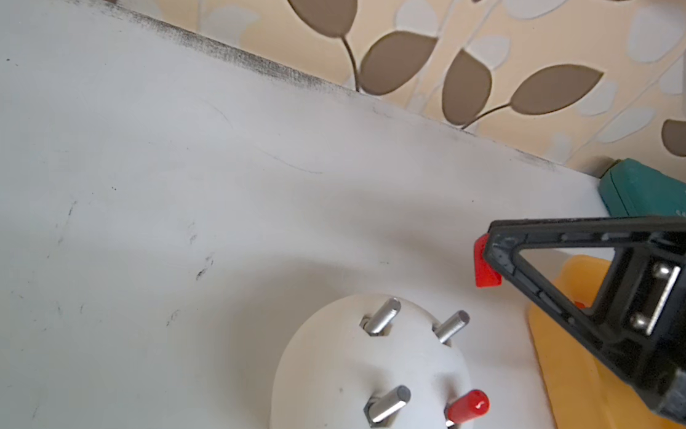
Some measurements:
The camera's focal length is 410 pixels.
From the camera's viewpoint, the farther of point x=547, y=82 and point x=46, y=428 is point x=547, y=82.
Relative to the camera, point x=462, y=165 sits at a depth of 52.0 centimeters.
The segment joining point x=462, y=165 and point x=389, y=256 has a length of 19.5 centimeters.
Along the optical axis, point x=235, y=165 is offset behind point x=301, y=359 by 17.6 centimeters.
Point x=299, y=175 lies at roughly 40.7 centimeters from the camera.
